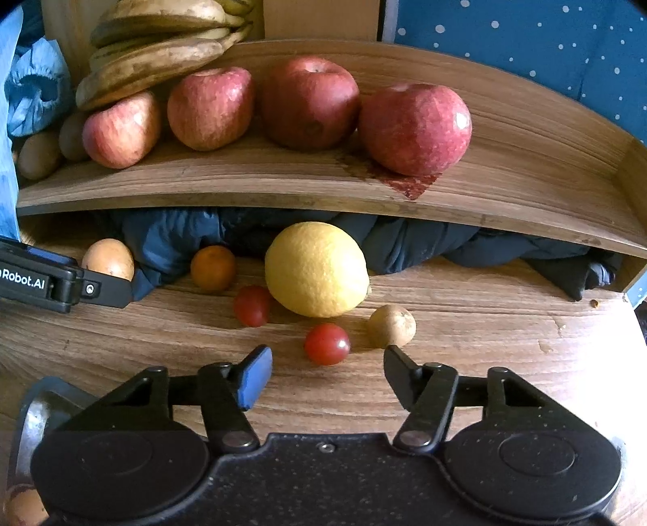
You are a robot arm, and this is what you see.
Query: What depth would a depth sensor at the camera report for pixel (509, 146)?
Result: ~21.4 centimeters
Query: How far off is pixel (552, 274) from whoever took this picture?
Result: ~20.9 centimeters
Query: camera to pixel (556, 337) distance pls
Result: ~18.2 centimeters
